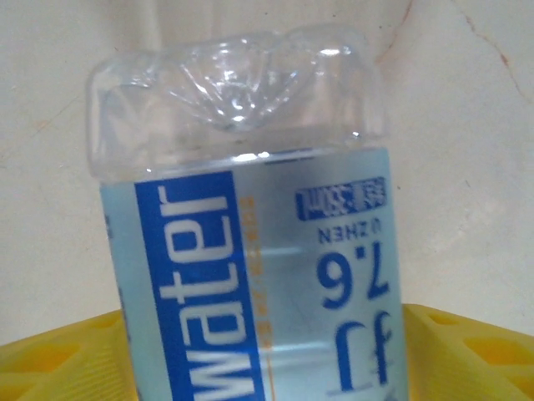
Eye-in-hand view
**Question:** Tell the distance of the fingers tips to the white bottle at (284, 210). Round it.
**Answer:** The fingertips are 4 cm from the white bottle at (284, 210).

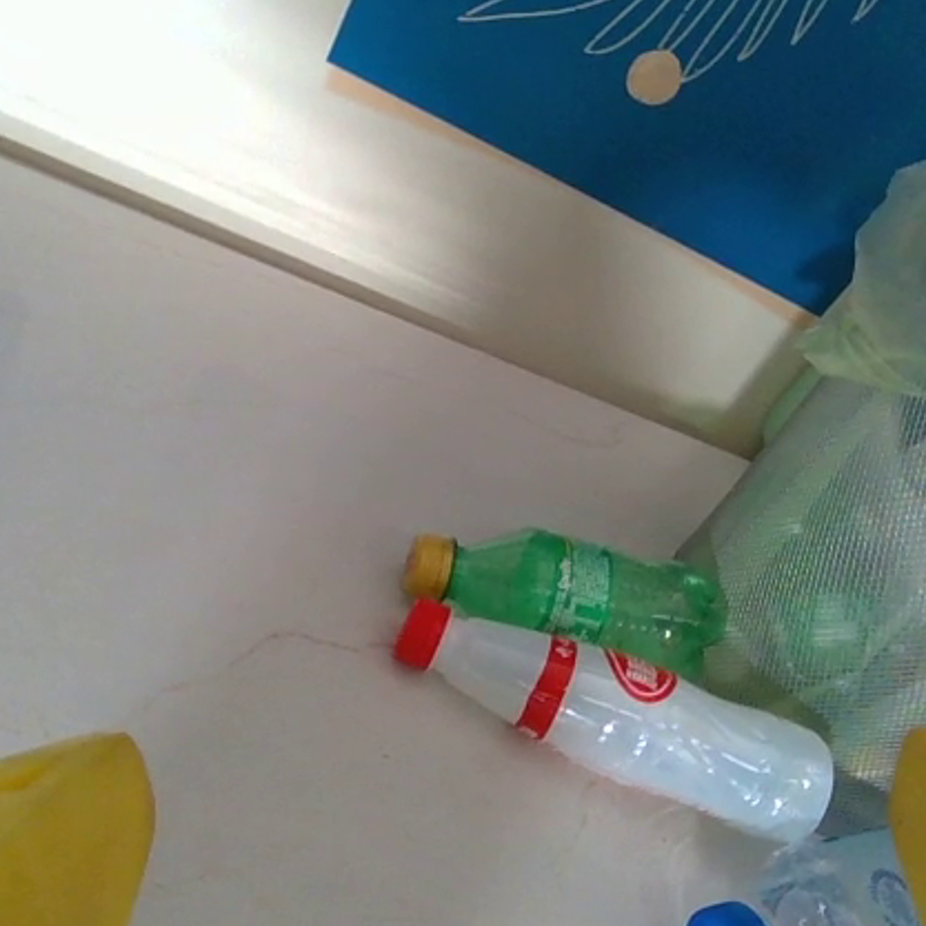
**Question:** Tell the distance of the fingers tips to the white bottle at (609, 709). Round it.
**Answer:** The fingertips are 29 cm from the white bottle at (609, 709).

